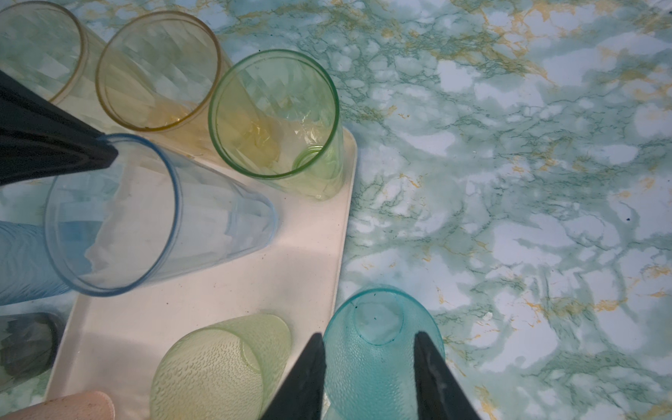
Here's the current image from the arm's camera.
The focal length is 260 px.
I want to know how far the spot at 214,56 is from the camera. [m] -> 0.197 m
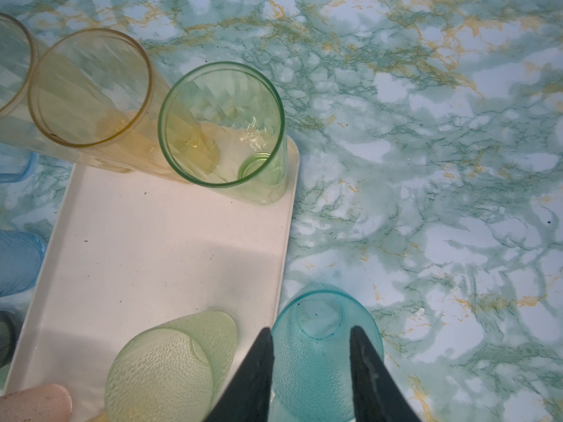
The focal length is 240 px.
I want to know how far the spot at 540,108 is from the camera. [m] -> 0.286 m
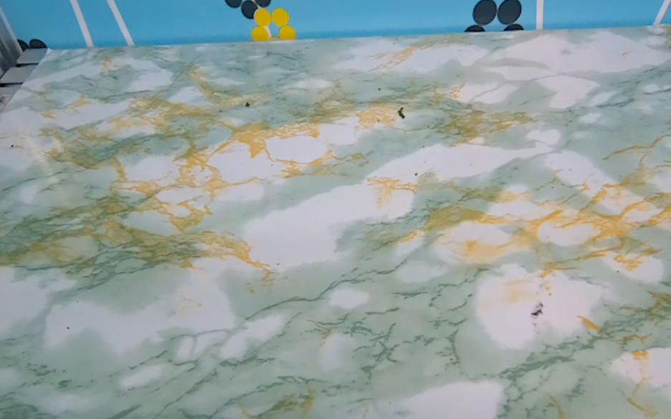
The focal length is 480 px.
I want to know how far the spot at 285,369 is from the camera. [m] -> 0.196 m
